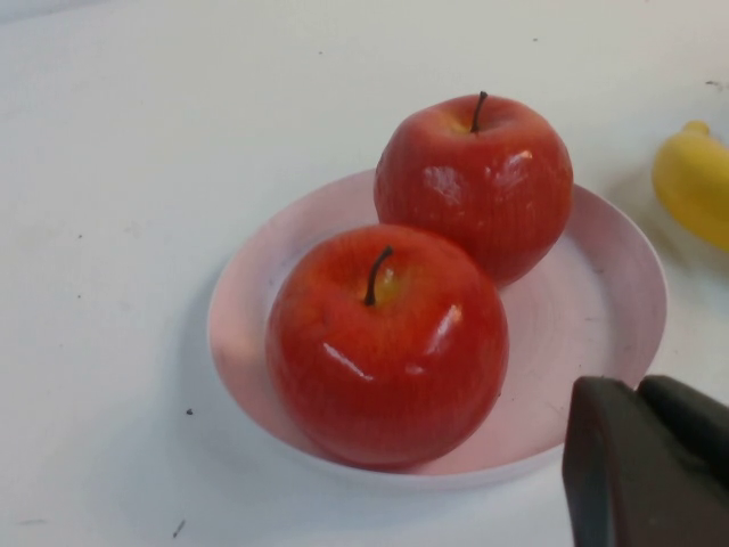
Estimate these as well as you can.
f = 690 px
To reach the banana, which way would the apple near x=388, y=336 need to slide across the image, right or left?
=> right
which way does the pink plate near x=586, y=313 need to move to get to the apple? left or right?
=> left
The apple is fixed in place. Closer to the camera or farther from it: which way does the banana have to go to reach it?
=> closer
Is a gripper opening of 3 centimeters too small to fit around the apple?
=> Yes
On screen, is the banana positioned down or up compared with the apple?
=> up
Which direction in the image, down or up, should the pink plate near x=586, y=313 be moved toward the banana?
=> up
